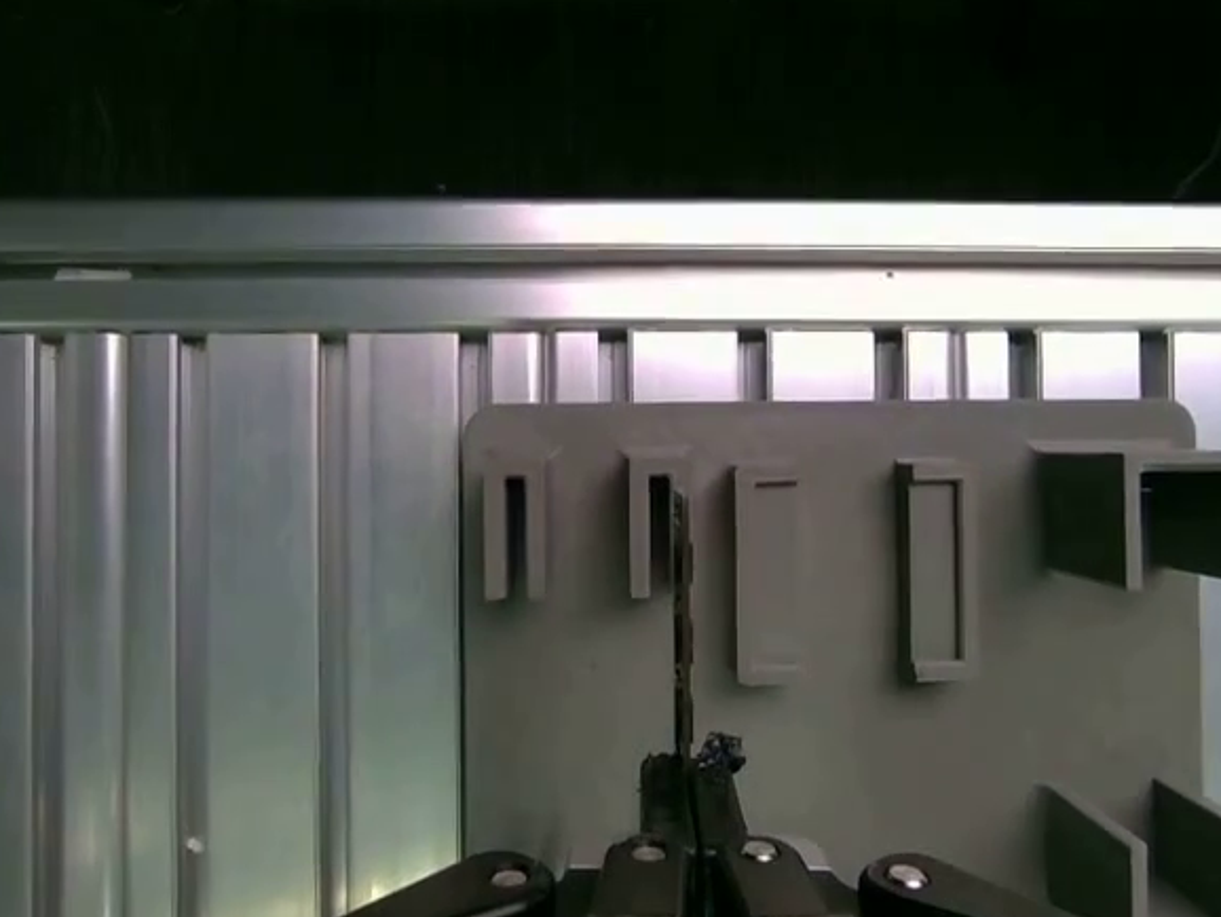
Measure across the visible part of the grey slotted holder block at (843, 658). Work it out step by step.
Real size ≈ 20.7 cm
Edges: (465, 658), (1198, 658)
Size in pixels = 1198 - 465 = 733 px
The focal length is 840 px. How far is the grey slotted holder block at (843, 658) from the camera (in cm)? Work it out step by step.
Depth = focal length × real size / size in pixels = 840 × 20.7 / 733 = 23.7 cm
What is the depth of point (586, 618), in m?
0.230
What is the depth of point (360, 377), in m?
0.234
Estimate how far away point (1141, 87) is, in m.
1.003
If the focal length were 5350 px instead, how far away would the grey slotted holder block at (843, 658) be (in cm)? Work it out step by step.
Depth = focal length × real size / size in pixels = 5350 × 20.7 / 733 = 151.1 cm
